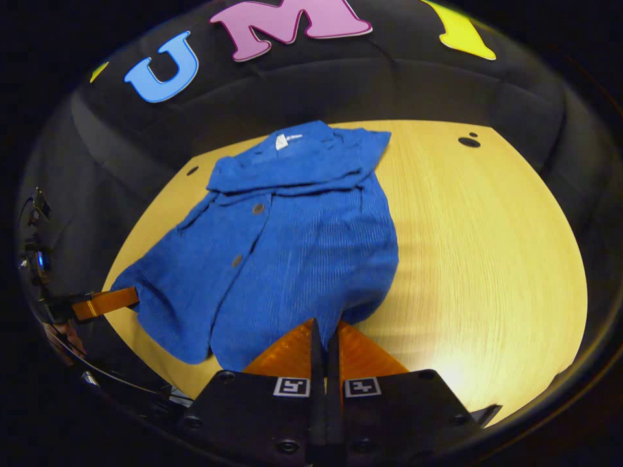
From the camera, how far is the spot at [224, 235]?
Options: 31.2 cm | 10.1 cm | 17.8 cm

31.2 cm

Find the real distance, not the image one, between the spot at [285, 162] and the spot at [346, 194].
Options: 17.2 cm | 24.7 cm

17.2 cm

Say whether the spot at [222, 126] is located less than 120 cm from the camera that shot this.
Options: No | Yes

Yes

